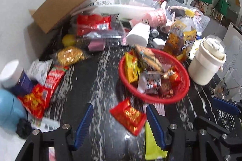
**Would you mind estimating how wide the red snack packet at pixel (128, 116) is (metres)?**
Roughly 0.04 m.

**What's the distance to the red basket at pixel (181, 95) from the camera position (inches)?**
Roughly 8 in.

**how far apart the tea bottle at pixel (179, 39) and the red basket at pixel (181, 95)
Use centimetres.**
Roughly 18 cm.

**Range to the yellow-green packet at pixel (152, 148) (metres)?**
Roughly 0.17 m.

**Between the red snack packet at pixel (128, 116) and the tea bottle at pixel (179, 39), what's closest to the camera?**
The red snack packet.

